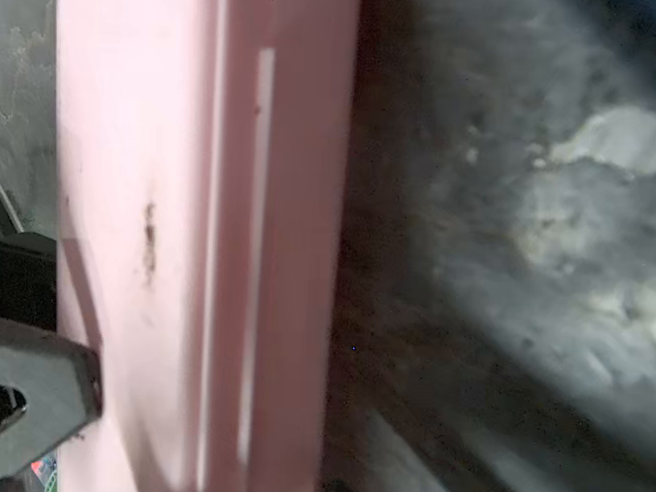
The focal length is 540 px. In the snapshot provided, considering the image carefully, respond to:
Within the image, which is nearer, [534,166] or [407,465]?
[534,166]

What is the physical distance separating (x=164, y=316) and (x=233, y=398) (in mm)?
16

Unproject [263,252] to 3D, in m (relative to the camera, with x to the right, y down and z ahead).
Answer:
(-0.010, 0.001, 0.081)

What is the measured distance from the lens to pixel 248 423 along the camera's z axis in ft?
0.277

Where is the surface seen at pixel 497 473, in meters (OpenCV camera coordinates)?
(0.025, 0.034, 0.102)

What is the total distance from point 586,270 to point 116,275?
7.5cm

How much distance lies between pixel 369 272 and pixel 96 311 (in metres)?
0.057

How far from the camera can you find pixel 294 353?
8.7 centimetres

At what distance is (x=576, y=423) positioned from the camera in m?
0.091

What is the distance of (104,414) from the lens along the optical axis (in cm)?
11.0

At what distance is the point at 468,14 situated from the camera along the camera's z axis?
8.5 cm

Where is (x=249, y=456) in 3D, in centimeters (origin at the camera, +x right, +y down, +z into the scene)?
(-1.3, 3.0, 8.6)

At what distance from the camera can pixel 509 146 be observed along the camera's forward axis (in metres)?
0.086

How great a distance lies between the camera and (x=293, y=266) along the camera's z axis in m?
0.084

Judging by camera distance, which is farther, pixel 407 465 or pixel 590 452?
pixel 407 465

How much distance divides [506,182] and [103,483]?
0.310 feet

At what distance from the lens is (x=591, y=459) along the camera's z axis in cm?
9.1

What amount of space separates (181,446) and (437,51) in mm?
69

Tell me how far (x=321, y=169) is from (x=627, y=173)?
3.7cm

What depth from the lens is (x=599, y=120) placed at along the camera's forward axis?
0.078m
